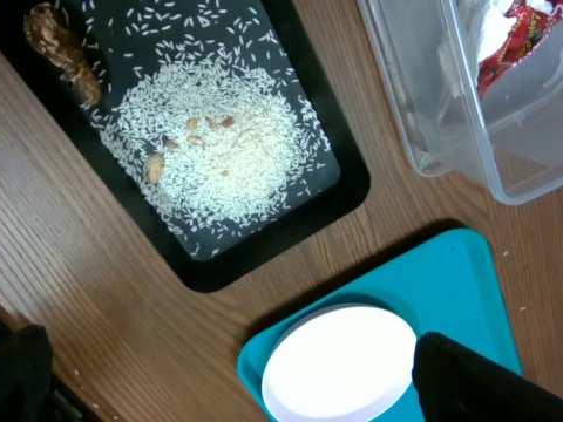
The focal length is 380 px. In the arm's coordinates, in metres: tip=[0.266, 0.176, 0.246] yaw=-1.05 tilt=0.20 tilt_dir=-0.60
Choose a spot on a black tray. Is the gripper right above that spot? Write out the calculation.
Black tray: pixel (205, 276)
Spot straight below the gripper: (183, 147)
Error right in the picture ~ 0.016 m
Error up in the picture ~ -0.122 m
Picture right, in the arm's axes = (cos(yaw), sin(yaw)) = (cos(-1.05), sin(-1.05)) = (0.498, -0.867)
Picture up, in the arm's axes = (-sin(yaw), cos(yaw)) = (0.867, 0.498)
Move = error right * picture right + error up * picture up = 0.016 * (0.498, -0.867) + (-0.122) * (0.867, 0.498) = (-0.098, -0.075) m
Goal = tip + move = (0.266, 0.176) + (-0.098, -0.075) = (0.168, 0.101) m
Distance to move = sqrt((-0.098)**2 + (-0.075)**2) = 0.123 m
Lined up (within 0.02 m)? 0.123 >= 0.02, so no
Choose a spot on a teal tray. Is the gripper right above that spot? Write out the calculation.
Teal tray: pixel (435, 285)
Spot straight below the gripper: (183, 147)
Error right in the picture ~ 0.279 m
Error up in the picture ~ -0.166 m
Picture right, in the arm's axes = (cos(yaw), sin(yaw)) = (cos(-1.05), sin(-1.05)) = (0.498, -0.867)
Picture up, in the arm's axes = (-sin(yaw), cos(yaw)) = (0.867, 0.498)
Move = error right * picture right + error up * picture up = 0.279 * (0.498, -0.867) + (-0.166) * (0.867, 0.498) = (-0.005, -0.325) m
Goal = tip + move = (0.266, 0.176) + (-0.005, -0.325) = (0.261, -0.149) m
Distance to move = sqrt((-0.005)**2 + (-0.325)**2) = 0.325 m
Lined up (within 0.02 m)? 0.325 >= 0.02, so no
